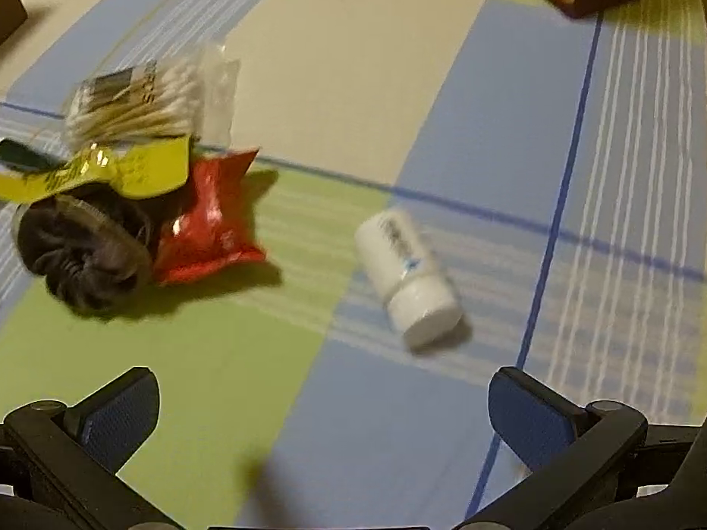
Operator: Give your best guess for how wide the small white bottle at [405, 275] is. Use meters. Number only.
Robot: 0.025
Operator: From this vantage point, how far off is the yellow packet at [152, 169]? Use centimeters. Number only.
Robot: 24.1
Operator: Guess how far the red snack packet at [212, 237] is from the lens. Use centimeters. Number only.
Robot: 23.3
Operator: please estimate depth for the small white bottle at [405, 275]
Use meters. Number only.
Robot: 0.203
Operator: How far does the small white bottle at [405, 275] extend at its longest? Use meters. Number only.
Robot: 0.053
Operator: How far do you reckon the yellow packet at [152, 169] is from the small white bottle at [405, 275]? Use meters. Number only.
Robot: 0.119
